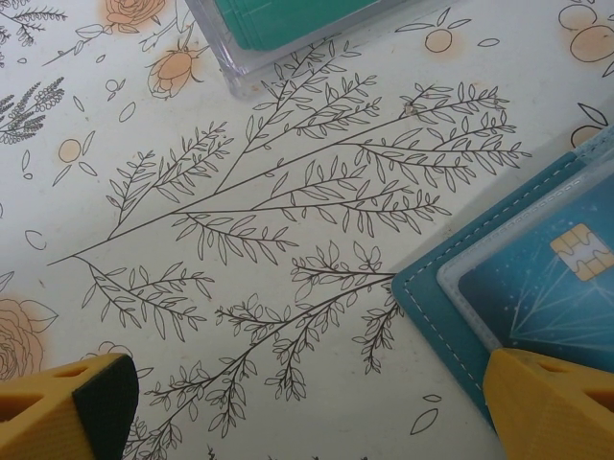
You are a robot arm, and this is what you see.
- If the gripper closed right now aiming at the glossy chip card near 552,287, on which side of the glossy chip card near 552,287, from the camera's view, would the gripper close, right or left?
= left
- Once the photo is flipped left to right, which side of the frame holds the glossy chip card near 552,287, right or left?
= left
